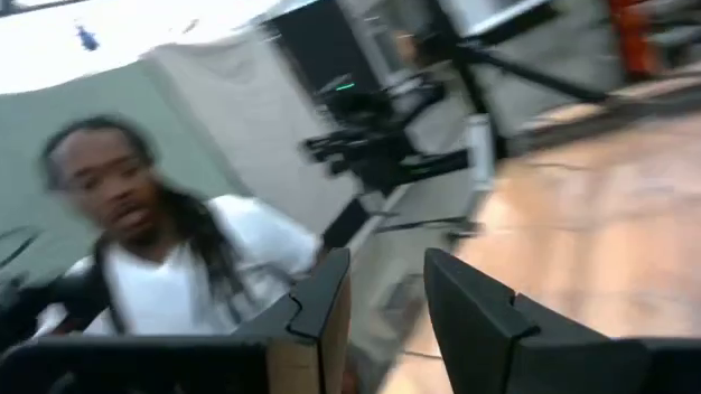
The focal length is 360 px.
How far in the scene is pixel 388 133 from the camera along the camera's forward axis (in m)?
0.847

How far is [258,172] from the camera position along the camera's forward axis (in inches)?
90.74

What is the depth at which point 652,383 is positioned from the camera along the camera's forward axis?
3.5cm

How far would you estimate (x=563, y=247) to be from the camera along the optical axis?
496 mm

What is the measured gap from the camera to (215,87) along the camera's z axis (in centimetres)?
221.5

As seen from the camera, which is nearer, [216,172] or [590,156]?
[590,156]

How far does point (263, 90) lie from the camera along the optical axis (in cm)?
238.1

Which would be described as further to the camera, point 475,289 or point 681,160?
point 681,160

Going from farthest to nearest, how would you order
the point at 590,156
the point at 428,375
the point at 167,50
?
the point at 167,50 > the point at 590,156 > the point at 428,375

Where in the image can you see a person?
(161, 243)

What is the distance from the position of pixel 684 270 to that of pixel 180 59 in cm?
238.7

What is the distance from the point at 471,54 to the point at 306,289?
0.708 meters

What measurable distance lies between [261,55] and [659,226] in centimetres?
238.9

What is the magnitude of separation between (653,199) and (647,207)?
17mm

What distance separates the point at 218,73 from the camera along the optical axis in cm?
223.3

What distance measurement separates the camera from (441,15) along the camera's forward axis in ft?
2.158

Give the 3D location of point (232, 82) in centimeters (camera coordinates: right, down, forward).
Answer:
(-74.1, -72.0, 227.2)

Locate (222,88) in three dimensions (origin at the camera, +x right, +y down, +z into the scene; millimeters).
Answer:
(-791, -667, 2234)
